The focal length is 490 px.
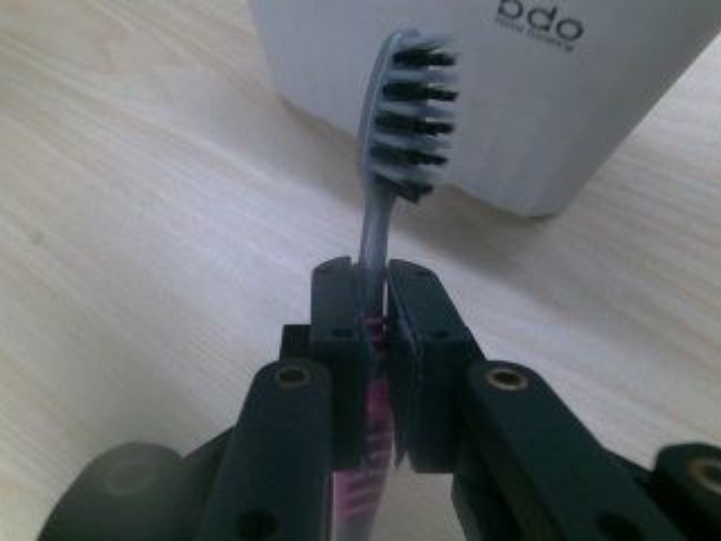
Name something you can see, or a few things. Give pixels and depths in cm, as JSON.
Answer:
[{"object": "toothbrush", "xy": [402, 107], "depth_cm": 9.0}, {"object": "white holder box", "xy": [526, 91], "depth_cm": 13.7}]

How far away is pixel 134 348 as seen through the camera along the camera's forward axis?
18.8 centimetres

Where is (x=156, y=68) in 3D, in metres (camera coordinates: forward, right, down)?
(0.236, -0.102, -0.101)

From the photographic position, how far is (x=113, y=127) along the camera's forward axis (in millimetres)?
225

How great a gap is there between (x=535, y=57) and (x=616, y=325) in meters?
0.109

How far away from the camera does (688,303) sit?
18.9 centimetres

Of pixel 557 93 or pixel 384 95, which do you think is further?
pixel 557 93

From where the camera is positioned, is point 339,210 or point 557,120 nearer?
point 557,120

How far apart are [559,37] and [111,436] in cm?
19.2

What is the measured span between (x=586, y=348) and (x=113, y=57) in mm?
255

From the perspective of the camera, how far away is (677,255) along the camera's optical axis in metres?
0.196

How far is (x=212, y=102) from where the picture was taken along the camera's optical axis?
228mm

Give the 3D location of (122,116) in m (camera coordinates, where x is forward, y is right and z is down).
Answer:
(0.227, -0.114, -0.074)

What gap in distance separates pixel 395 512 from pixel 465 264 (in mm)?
94

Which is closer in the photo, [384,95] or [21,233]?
[384,95]

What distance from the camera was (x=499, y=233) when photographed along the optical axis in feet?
0.659

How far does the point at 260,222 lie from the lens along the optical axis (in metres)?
0.206

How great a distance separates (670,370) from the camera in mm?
181
